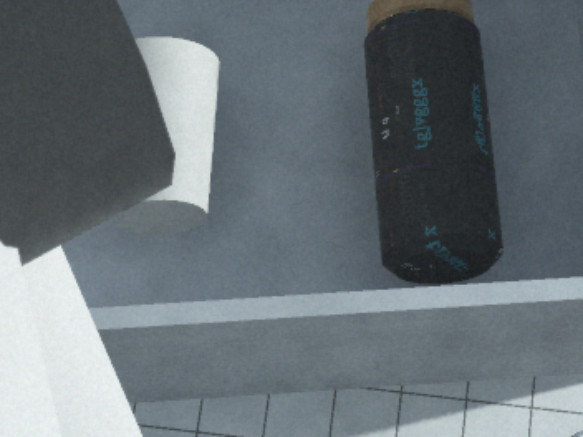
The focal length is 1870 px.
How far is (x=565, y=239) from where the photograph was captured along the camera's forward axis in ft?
3.25

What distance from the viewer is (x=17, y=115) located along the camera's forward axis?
26.2 cm

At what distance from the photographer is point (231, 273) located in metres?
0.99

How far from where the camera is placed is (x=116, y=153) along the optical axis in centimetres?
27.8

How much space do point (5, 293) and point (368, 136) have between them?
0.75m

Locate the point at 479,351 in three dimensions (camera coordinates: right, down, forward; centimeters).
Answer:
(9.3, 6.6, 92.0)

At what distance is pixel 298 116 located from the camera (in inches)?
40.18

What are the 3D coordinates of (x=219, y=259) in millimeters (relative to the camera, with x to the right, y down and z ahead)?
(-38, 21, 991)

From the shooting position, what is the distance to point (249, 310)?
2.808 feet

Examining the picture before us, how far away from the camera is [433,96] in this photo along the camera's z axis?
954 mm

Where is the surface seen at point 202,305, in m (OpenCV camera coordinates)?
(-0.040, 0.040, 0.857)

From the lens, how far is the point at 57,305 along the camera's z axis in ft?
1.17

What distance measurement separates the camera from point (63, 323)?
36.2 cm
